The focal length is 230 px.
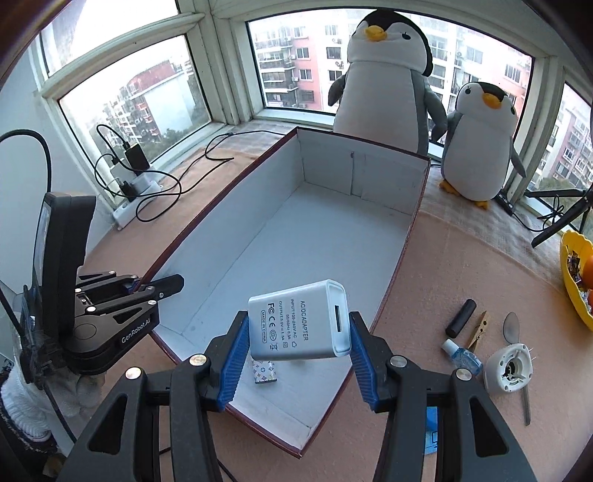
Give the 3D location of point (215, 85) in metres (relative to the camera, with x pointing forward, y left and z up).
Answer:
(0.460, 0.223, 0.465)

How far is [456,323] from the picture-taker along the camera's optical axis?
200 mm

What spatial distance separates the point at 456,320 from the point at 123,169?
62.0 centimetres

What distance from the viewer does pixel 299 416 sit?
0.185 m

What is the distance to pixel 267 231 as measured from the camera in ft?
1.038

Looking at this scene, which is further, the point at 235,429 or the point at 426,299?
the point at 426,299

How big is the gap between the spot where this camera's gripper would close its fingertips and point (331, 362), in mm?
115

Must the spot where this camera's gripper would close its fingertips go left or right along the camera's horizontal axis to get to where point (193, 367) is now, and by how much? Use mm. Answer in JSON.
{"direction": "left", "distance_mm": 40}

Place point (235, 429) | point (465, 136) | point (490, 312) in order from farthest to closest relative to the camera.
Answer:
point (465, 136) > point (490, 312) > point (235, 429)

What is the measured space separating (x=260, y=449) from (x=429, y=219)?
1.212ft

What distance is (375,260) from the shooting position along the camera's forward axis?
27.3 cm

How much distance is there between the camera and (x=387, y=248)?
280mm

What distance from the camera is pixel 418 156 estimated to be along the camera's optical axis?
0.748 feet

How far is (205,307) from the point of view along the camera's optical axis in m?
0.262

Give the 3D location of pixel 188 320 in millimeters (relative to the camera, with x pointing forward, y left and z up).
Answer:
(247, 132, -76)

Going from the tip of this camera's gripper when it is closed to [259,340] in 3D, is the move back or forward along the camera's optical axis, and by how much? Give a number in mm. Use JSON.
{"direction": "back", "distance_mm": 21}

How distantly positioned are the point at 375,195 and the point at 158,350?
1.206 feet

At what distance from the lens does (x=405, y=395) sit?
5.8cm

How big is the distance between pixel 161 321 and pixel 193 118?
1.862 ft

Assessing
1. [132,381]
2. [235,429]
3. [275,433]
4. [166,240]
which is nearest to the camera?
[132,381]

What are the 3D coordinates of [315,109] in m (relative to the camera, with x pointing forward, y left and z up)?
(0.505, -0.047, 0.384)

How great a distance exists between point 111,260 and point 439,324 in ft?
1.769

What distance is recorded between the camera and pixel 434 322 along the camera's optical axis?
22.0cm

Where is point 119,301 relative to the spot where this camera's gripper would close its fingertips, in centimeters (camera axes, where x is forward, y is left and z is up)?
(0.3, 13.5, 0.3)

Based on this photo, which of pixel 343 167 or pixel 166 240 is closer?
pixel 343 167

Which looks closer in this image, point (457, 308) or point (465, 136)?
point (457, 308)

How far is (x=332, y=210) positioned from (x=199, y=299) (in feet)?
0.717
